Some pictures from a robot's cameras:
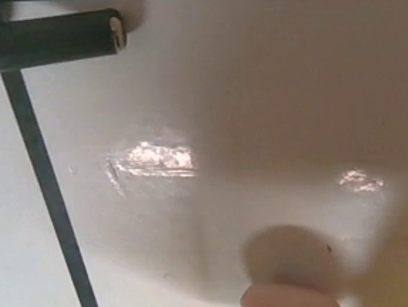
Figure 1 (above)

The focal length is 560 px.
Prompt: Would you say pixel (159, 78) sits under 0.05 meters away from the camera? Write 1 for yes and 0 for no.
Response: 0

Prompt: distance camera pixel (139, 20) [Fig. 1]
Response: 0.077 meters.

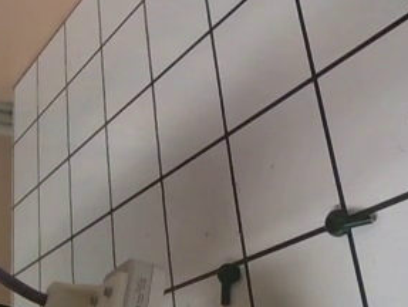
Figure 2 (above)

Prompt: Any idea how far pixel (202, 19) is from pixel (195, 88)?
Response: 0.063 meters.

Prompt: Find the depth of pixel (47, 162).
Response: 0.766 meters.

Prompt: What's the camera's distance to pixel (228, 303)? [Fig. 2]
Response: 0.420 meters.

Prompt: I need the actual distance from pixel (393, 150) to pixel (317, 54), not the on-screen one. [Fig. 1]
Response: 0.017 meters.

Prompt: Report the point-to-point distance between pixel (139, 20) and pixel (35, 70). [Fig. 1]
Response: 0.020 meters.

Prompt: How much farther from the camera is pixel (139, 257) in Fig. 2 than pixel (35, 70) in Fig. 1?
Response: 0.448 meters.

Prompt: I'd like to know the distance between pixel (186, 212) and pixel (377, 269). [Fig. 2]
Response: 0.202 meters.

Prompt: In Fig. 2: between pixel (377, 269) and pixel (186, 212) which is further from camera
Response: Pixel (186, 212).

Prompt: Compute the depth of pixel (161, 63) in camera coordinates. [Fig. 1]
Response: 0.080 meters.

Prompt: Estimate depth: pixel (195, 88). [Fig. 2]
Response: 0.494 meters.

